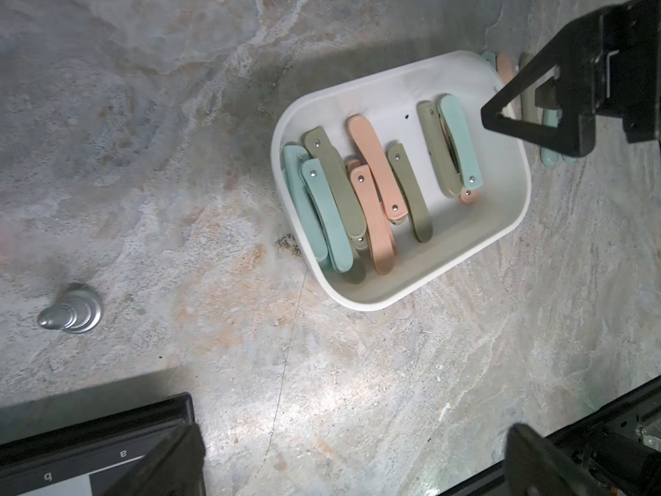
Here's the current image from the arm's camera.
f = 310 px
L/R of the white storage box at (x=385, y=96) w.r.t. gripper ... Right.
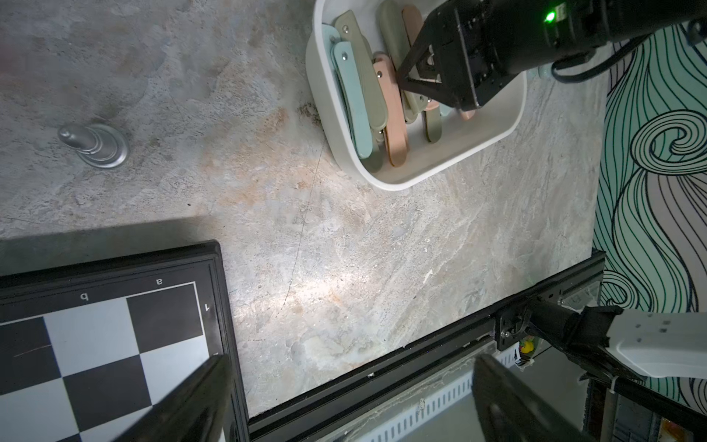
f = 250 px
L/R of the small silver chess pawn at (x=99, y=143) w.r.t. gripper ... Left.
